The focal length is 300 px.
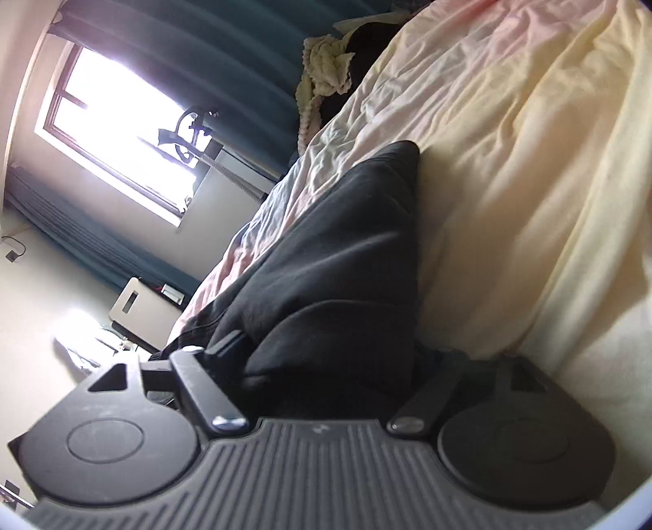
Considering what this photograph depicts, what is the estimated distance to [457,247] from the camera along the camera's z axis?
0.145 meters

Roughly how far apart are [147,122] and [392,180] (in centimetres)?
189.3

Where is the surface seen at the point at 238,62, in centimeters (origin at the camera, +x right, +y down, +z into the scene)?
(-41.1, -100.8, 124.2)

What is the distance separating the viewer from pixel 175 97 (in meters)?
1.285

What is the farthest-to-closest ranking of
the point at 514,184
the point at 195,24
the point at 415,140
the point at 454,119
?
the point at 195,24 → the point at 415,140 → the point at 454,119 → the point at 514,184

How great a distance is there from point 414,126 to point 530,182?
181mm

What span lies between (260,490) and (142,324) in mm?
1418

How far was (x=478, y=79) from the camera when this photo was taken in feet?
0.648

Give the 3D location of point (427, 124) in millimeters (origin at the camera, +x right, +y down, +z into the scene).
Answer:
(98, -128, 248)

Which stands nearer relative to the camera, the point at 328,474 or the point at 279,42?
the point at 328,474

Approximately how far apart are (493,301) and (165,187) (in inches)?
79.65

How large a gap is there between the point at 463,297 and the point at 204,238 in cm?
190.5

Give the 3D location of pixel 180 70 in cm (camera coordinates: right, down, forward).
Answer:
(-72.0, -99.5, 121.3)

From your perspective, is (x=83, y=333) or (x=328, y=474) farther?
(x=83, y=333)

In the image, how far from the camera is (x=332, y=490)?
4.0cm

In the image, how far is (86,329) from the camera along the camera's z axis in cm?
148.8

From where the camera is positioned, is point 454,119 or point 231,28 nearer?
point 454,119

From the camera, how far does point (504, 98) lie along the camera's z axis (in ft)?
0.518

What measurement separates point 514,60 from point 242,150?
122.1 cm

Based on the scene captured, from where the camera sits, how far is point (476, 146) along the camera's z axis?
165 mm

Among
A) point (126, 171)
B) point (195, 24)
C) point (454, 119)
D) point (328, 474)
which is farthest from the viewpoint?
point (126, 171)

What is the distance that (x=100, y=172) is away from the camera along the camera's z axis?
61.81 inches

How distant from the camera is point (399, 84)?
0.355 metres
